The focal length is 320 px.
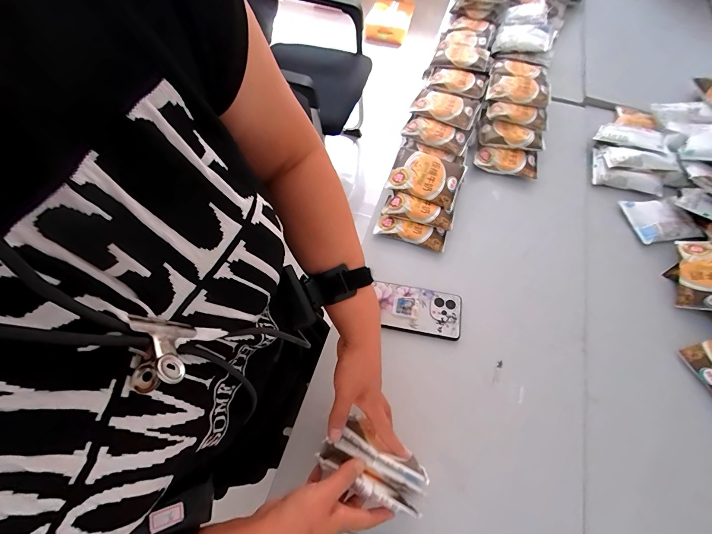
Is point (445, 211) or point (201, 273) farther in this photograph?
point (445, 211)

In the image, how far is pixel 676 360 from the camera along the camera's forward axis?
1.665 feet

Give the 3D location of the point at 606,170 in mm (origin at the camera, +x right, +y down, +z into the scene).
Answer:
(502, -193, 646)

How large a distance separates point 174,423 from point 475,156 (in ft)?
2.249

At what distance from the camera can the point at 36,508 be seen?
0.137 metres

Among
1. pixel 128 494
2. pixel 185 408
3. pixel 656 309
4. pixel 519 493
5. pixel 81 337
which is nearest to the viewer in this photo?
pixel 81 337

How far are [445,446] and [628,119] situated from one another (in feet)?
2.637

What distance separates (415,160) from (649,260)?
0.459 m

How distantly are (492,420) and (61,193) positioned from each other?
0.529m

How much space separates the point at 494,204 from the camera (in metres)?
0.644

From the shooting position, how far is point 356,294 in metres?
0.340

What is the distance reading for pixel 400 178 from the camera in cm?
60.0

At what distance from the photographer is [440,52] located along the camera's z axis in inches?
31.48

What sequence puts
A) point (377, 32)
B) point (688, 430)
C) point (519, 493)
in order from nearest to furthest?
point (519, 493) < point (688, 430) < point (377, 32)

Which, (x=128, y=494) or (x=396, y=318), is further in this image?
(x=396, y=318)

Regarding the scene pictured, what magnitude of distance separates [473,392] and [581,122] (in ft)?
2.298

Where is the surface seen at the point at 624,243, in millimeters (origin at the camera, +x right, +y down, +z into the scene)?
(503, -45, 604)

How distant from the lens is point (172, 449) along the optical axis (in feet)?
0.632

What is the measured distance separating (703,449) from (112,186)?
761mm

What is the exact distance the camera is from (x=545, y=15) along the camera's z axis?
83.0cm

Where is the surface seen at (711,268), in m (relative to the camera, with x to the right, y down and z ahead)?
(0.571, 0.002, 0.517)

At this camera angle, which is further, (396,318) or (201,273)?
(396,318)

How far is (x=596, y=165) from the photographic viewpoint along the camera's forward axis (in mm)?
671
